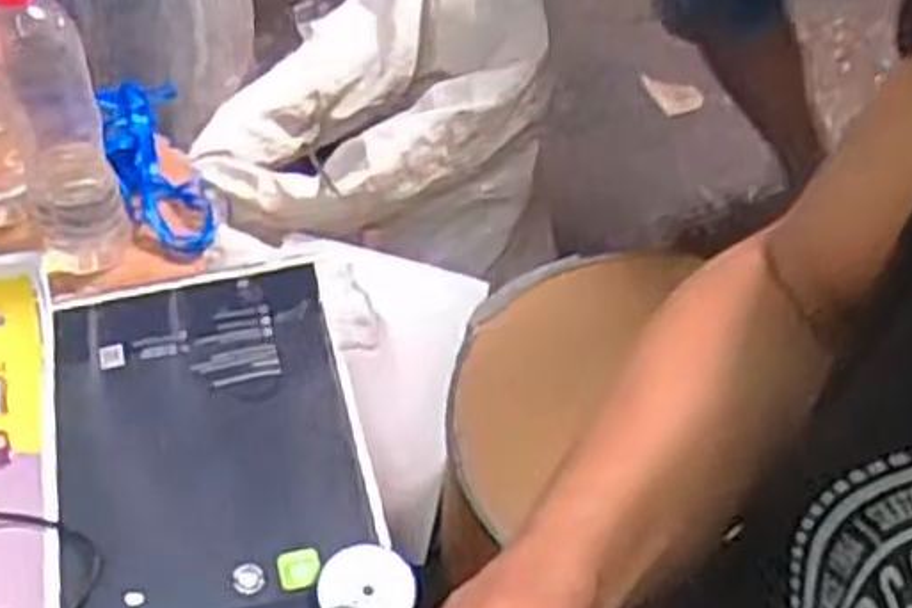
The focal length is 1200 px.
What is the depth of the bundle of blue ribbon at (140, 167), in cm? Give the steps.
Edge pixels: (124, 83), (191, 260)
Physical span: about 18.8 cm
Span in pixels = sqrt((191 - 124)^2 + (260 - 83)^2) = 189 px
Distance = focal length * physical span / span in pixels = 1200 * 18.8 / 189 = 119.4 cm
